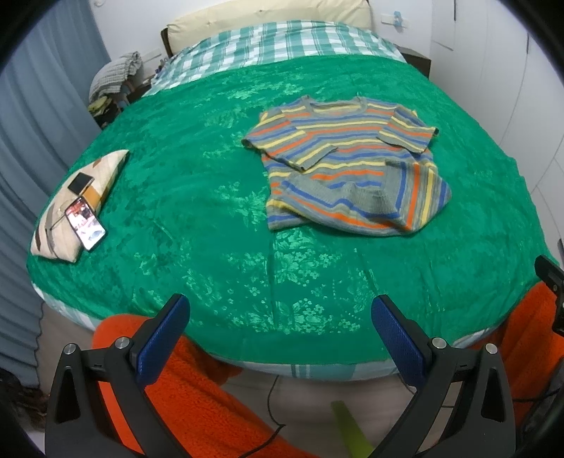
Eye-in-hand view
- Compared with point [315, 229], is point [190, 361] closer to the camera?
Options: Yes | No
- Yes
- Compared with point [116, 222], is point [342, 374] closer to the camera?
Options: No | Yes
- Yes
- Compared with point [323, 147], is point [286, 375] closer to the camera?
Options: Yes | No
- Yes
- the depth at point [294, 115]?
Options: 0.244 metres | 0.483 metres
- 0.483 metres
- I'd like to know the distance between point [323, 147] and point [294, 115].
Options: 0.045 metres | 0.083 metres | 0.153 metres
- 0.153 metres
